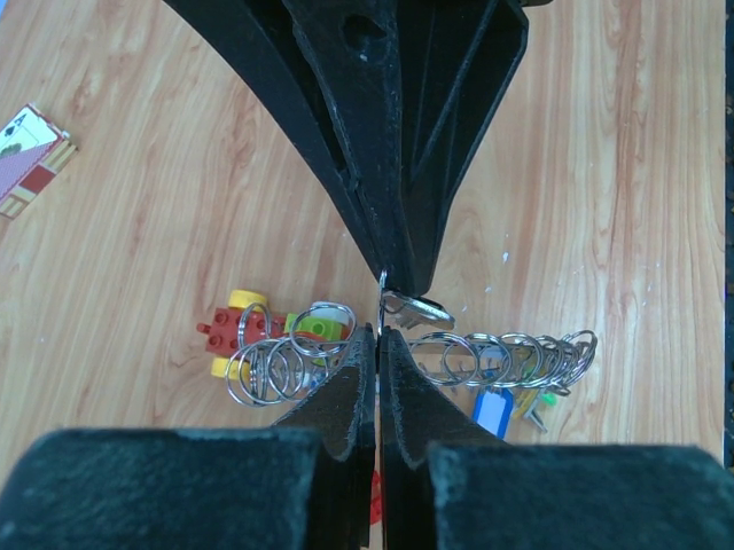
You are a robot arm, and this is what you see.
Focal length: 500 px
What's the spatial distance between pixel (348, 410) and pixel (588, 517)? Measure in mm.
Approximately 59 millimetres.
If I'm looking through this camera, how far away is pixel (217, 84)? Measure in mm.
Its depth is about 453 millimetres.
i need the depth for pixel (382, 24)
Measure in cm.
Roughly 8.3 centimetres.
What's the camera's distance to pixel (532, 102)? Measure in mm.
Estimated at 372 millimetres.
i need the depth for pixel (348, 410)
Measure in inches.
Looks like 3.4 inches.
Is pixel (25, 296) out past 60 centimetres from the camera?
nope
